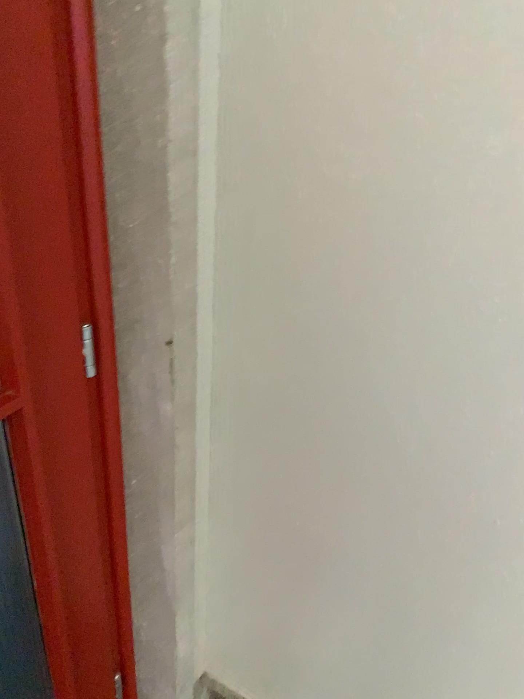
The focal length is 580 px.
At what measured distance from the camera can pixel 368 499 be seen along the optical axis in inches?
40.6

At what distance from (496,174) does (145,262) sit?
0.49 m

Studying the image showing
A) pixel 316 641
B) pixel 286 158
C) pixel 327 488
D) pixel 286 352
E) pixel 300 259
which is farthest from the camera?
pixel 316 641

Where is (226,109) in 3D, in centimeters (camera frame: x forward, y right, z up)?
(88, -5, 35)

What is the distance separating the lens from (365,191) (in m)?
0.82

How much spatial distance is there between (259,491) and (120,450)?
0.96 feet

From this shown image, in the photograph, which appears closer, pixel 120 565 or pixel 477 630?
pixel 477 630

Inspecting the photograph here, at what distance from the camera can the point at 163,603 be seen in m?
1.22

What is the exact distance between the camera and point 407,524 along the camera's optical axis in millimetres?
1006

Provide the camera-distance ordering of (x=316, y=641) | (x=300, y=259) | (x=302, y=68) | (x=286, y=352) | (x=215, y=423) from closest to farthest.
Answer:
1. (x=302, y=68)
2. (x=300, y=259)
3. (x=286, y=352)
4. (x=215, y=423)
5. (x=316, y=641)

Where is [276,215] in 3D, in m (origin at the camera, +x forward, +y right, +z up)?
(0.91, 0.02, 0.20)

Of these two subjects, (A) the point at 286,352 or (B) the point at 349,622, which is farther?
(B) the point at 349,622

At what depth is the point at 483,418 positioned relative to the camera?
0.86m

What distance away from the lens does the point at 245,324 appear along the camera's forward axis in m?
1.02

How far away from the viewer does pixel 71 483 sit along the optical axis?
3.14 ft

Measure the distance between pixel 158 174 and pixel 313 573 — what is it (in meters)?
0.83

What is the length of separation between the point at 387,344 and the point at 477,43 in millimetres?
415

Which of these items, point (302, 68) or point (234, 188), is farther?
point (234, 188)

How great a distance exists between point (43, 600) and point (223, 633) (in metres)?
0.60

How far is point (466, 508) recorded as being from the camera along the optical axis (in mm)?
931

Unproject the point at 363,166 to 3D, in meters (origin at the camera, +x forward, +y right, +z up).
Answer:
(0.81, 0.14, 0.24)

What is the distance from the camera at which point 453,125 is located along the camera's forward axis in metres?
0.73

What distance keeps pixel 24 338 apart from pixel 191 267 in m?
0.28
